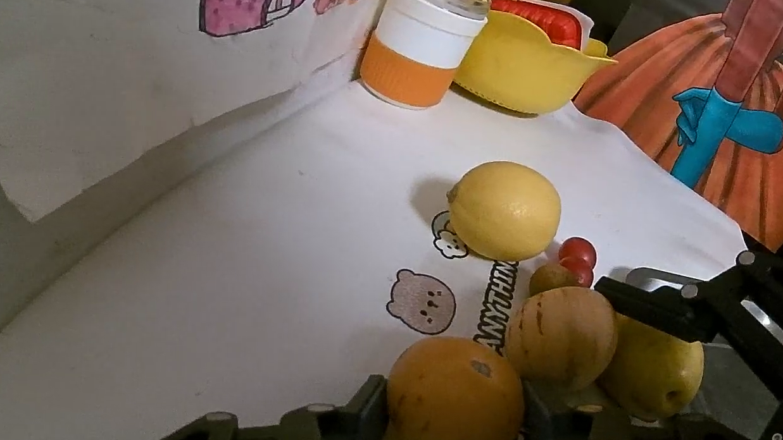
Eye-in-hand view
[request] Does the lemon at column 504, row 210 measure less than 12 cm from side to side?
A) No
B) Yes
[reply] B)
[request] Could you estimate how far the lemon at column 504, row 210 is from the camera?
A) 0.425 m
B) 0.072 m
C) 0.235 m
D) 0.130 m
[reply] C)
